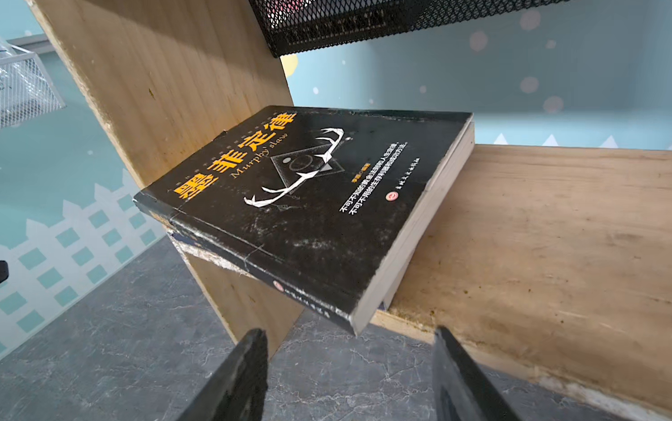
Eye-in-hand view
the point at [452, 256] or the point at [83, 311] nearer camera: point at [452, 256]
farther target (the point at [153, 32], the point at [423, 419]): point at [423, 419]
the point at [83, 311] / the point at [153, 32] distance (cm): 56.9
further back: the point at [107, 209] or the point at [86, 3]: point at [107, 209]
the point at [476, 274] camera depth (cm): 17.7
